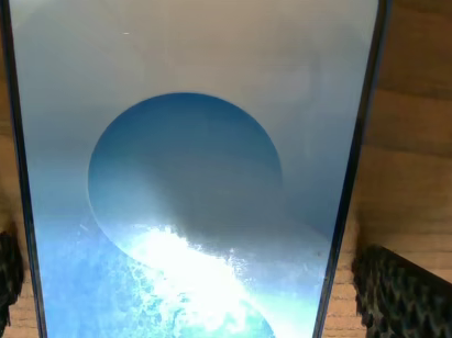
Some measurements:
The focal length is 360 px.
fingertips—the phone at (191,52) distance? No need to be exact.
Approximately 2 inches.
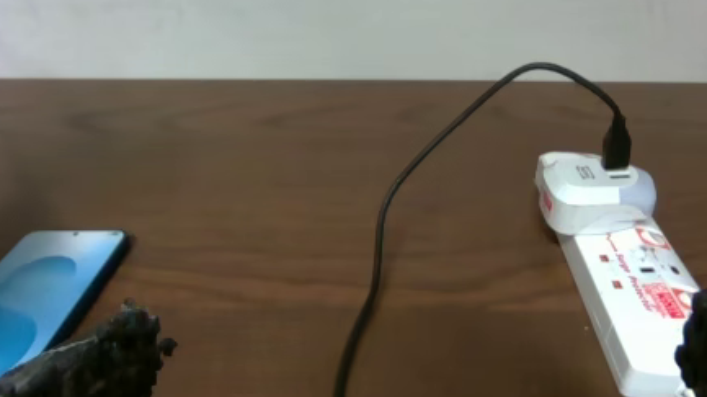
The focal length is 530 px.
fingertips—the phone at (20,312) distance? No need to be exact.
Approximately 12 inches.
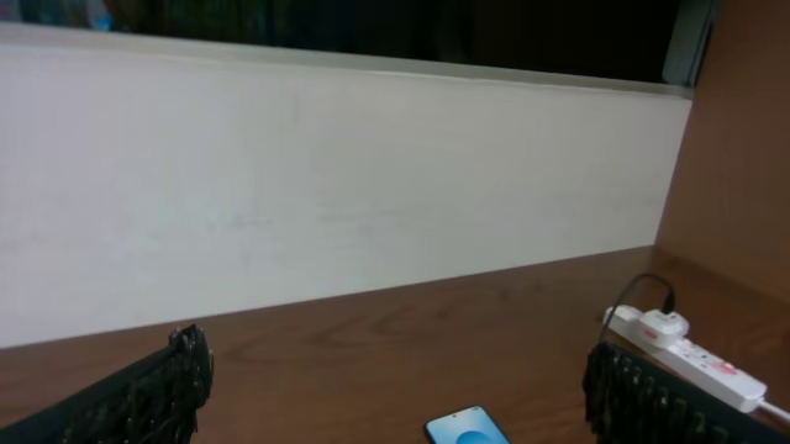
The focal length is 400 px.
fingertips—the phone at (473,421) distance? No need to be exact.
Approximately 16 inches.
